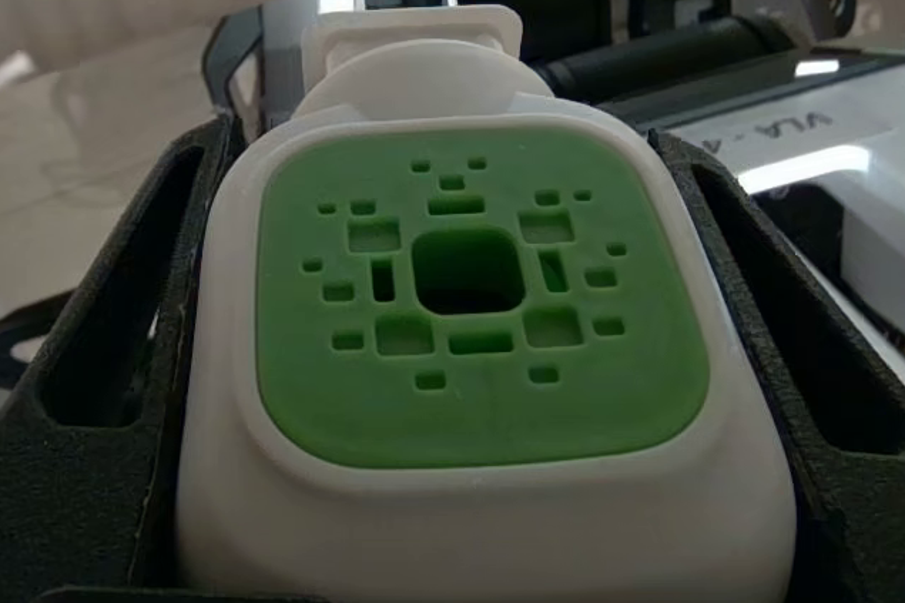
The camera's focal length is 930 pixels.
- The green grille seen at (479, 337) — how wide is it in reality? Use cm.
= 3.6
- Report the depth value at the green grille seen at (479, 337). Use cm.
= 7.5
